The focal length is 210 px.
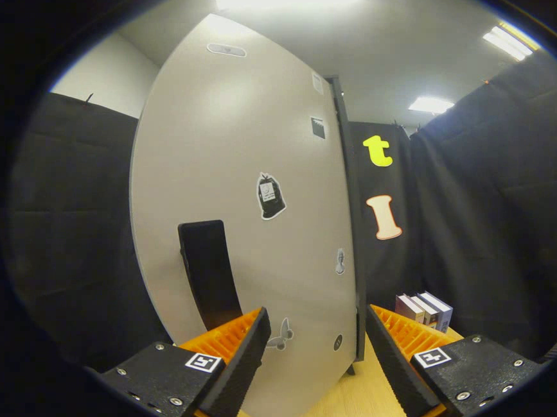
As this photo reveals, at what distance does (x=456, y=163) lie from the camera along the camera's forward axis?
25.89 inches

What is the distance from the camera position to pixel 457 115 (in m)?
0.57

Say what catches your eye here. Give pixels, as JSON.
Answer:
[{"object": "dark edge strip", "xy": [351, 226]}, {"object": "light wooden tabletop", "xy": [351, 405]}, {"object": "pale grey cabinet door", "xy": [248, 174]}, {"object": "black cloth wall", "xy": [512, 226]}]

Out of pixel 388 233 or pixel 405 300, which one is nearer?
pixel 405 300

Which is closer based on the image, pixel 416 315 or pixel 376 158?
pixel 416 315

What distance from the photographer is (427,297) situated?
0.46 meters

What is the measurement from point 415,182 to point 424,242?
15.47 inches

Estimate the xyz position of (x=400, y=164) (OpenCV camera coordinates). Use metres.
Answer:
(0.694, -0.306, 1.027)

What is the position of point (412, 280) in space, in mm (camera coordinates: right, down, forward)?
(726, 467, 908)

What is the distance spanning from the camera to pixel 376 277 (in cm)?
96.6

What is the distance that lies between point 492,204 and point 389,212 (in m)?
0.58

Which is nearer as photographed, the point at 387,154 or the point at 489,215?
the point at 489,215

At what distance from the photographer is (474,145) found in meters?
0.52

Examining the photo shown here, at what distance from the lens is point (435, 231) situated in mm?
804

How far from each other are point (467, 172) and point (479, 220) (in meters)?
0.25

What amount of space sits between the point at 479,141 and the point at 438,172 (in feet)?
1.08

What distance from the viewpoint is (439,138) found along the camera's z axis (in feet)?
2.43

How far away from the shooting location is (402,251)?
0.95 m
